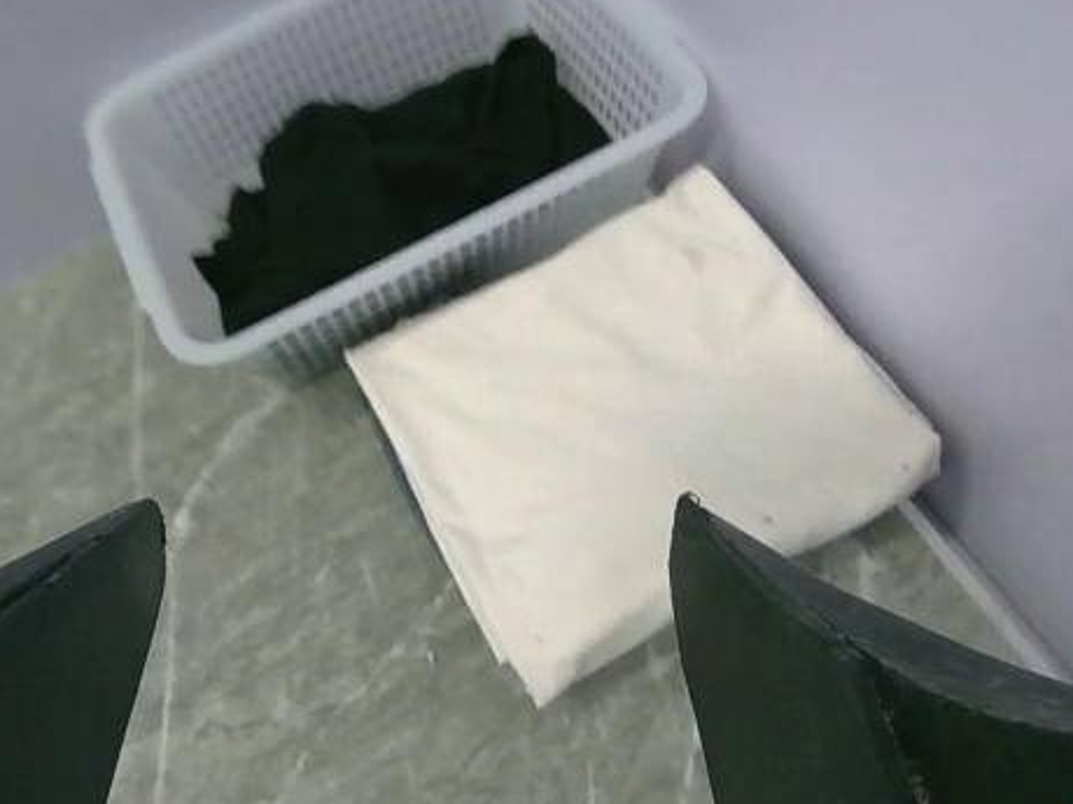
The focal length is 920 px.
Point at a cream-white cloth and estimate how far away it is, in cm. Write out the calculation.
Position in the image: (656, 362)
Opposite edges: (434, 535), (826, 315)
Size in pixels = √((826 - 434)² + (535 - 315)²) = 450 px
Actual size ≈ 24.0 cm
Depth = focal length × actual size / size in pixels = 920 × 24.0 / 450 = 49.1 cm
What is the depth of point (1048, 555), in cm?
45.0
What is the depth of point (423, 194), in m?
0.567
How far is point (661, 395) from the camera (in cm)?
49.2
